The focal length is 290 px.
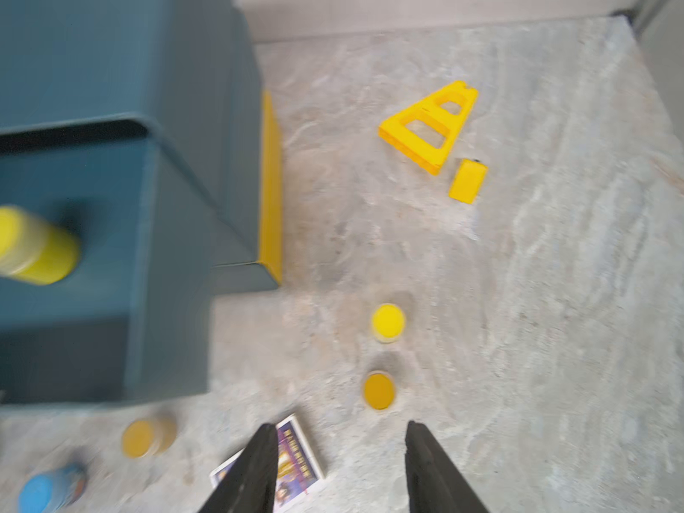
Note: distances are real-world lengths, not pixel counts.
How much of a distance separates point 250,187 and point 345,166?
0.601 feet

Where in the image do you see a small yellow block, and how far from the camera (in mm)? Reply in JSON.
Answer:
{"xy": [468, 182], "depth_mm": 344}

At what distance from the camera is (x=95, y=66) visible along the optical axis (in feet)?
0.440

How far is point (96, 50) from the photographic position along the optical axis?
13.8 centimetres

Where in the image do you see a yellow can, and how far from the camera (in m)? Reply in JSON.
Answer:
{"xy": [388, 322], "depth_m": 0.288}

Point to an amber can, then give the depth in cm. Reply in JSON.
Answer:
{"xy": [379, 390], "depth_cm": 26.4}

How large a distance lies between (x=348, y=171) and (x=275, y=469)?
341 millimetres

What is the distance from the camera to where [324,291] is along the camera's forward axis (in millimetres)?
329

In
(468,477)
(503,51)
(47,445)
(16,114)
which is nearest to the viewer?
(16,114)

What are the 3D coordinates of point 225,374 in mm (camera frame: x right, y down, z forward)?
(-125, 119, 305)

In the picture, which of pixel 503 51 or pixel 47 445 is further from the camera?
pixel 503 51

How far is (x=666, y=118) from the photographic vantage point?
37.0 cm

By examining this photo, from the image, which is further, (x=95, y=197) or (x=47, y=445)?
(x=47, y=445)

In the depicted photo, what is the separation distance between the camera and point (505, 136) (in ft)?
1.260

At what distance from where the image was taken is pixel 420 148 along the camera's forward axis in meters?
0.370

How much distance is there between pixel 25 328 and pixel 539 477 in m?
0.398

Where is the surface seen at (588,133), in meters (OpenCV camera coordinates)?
(0.316, -0.146, 0.374)

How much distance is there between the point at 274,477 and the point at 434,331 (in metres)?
0.250

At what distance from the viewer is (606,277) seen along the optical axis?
0.310 metres

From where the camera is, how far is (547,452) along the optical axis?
10.14 inches
